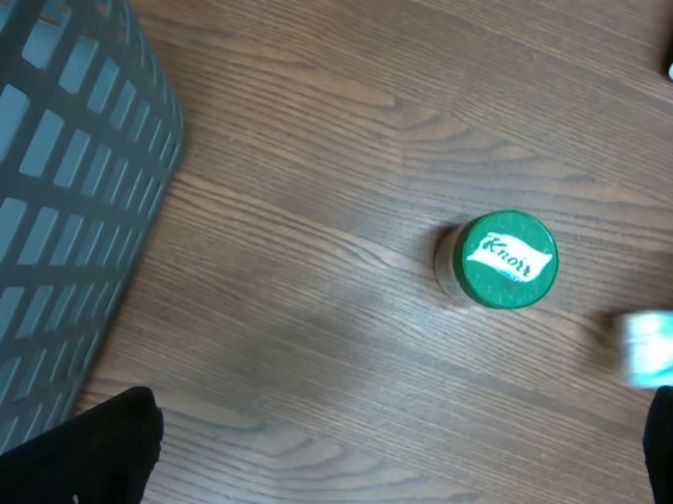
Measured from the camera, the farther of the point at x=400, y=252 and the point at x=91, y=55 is the point at x=400, y=252.
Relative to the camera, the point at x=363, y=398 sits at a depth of 14 inches.
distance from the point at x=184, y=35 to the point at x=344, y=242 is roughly 8 inches
